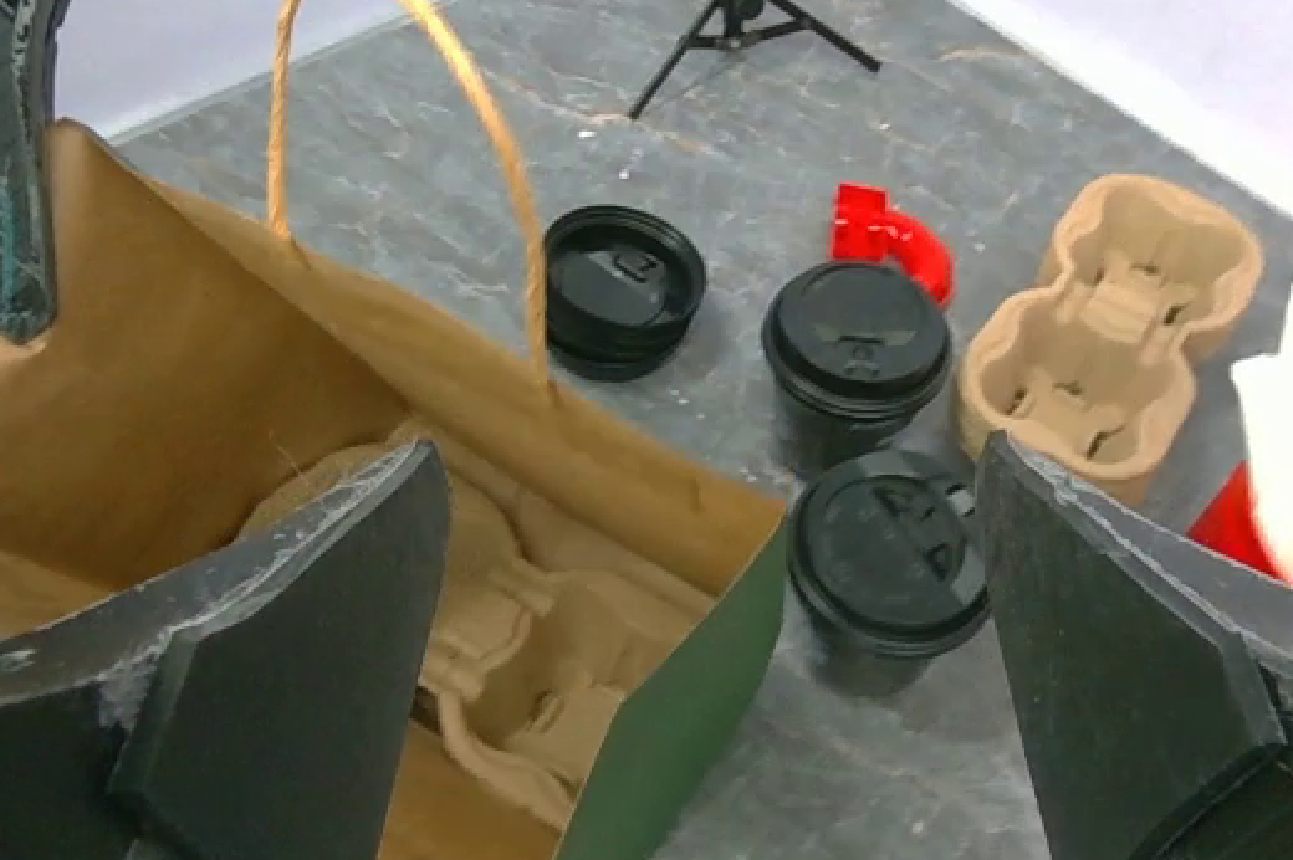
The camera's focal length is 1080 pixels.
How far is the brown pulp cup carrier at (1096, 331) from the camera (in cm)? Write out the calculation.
Physical size ≈ 9.6 cm
Edge pixels: (1023, 291), (1195, 386)
Size in the image = sqrt((1195 - 1023)^2 + (386 - 291)^2) = 196 px
Depth = focal length * physical size / size in the image = 1080 * 9.6 / 196 = 52.9 cm
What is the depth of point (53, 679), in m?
0.070
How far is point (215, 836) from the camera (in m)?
0.081
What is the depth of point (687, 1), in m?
0.832
